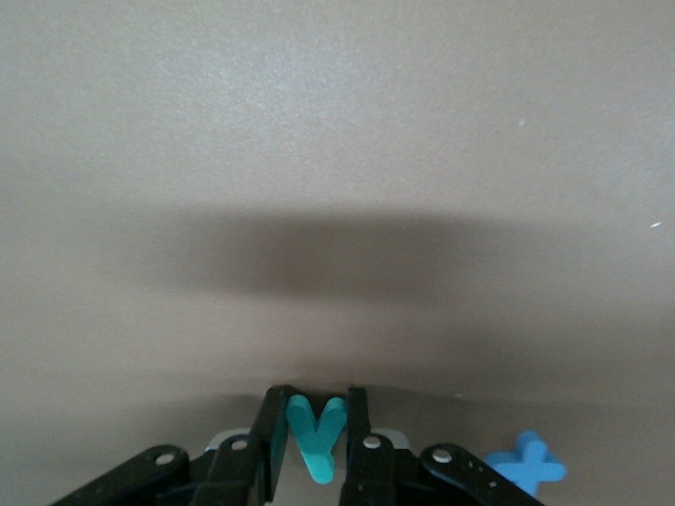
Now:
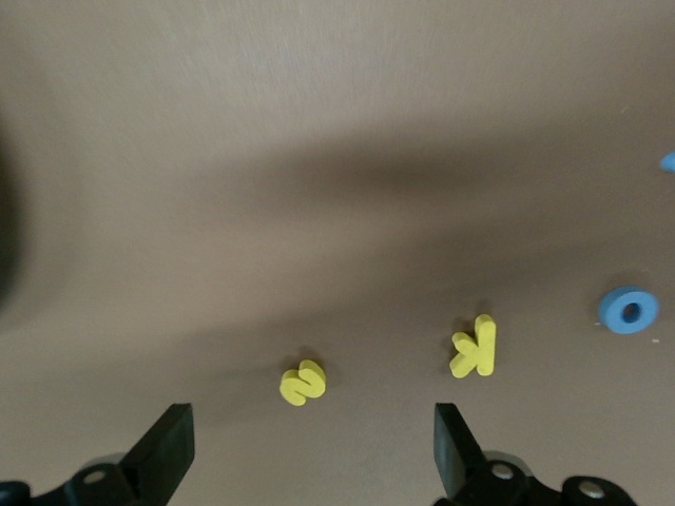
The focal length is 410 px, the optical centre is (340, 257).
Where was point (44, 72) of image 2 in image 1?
out of view
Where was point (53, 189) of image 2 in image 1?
out of view
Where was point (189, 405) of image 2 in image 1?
on the gripper
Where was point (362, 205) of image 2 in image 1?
[146, 406]
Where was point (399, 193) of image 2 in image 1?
[192, 408]
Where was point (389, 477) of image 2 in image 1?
out of view
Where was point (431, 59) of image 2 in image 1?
[265, 284]
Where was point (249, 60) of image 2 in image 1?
[57, 212]
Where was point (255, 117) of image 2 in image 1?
[45, 273]
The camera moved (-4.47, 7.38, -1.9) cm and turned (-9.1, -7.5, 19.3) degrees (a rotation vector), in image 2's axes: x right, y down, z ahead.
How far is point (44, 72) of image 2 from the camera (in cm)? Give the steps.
In image 1: out of view, so can't triangulate
Depth by eye ≈ 17.0 cm
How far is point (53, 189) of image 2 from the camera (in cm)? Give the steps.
In image 1: out of view, so can't triangulate
Depth by eye ≈ 18.7 cm
